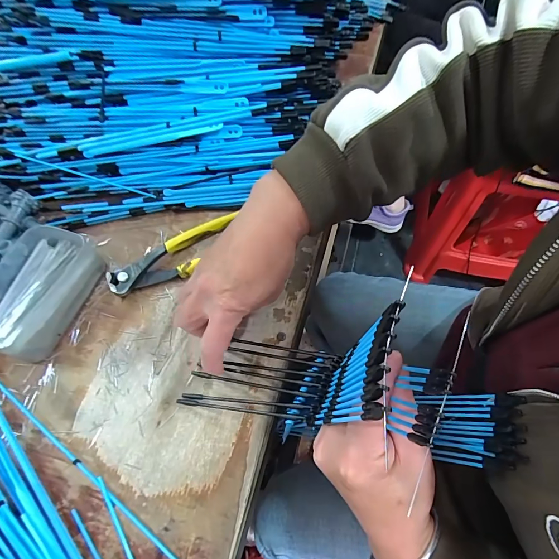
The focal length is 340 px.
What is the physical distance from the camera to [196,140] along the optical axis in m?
0.388

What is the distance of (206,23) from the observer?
0.411m

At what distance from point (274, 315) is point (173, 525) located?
7.16 inches

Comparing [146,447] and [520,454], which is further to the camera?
[146,447]

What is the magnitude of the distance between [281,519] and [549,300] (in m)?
0.343

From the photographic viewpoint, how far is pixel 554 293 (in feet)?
0.577

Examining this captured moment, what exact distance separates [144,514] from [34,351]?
165mm

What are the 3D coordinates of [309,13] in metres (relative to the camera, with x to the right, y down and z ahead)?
(0.037, -0.284, 0.408)

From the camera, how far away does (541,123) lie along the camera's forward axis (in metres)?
0.212

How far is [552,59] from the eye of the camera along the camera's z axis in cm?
20.3

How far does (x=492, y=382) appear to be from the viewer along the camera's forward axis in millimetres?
225

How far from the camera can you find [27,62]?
42.1cm

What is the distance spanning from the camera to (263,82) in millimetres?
390

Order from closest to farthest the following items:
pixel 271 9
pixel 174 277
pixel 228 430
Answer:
pixel 228 430 → pixel 174 277 → pixel 271 9

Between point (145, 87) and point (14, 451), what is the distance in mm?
361

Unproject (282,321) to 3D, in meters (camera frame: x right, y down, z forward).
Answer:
(0.004, 0.041, 0.315)

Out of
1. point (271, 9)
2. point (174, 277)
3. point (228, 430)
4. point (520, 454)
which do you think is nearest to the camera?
point (520, 454)

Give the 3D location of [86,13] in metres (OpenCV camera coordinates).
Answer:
(-0.202, -0.280, 0.428)

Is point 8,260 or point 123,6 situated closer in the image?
point 8,260

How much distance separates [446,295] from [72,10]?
54.7 cm

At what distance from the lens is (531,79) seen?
0.210m

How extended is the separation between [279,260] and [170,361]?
0.141 metres
